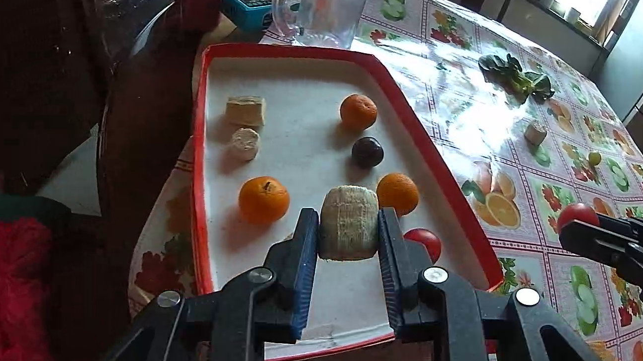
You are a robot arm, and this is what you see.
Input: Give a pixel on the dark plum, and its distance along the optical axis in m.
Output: <367, 151>, 0.26 m
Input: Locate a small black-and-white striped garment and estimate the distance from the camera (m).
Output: not visible
